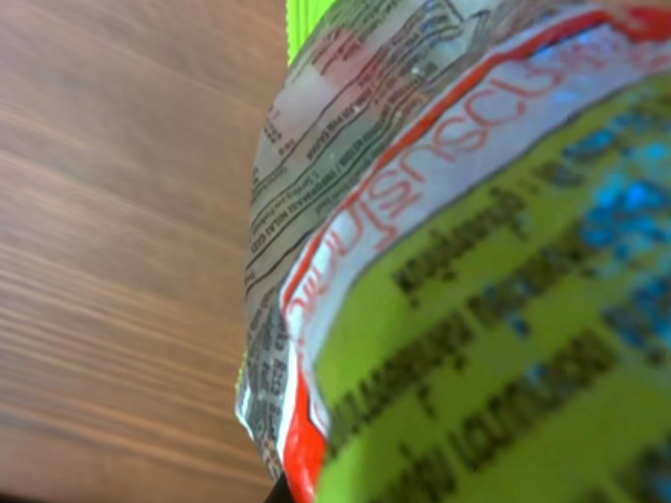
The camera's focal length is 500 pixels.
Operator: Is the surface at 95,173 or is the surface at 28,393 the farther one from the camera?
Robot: surface at 28,393
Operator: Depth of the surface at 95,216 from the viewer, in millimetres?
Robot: 228
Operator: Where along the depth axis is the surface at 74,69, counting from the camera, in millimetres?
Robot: 195
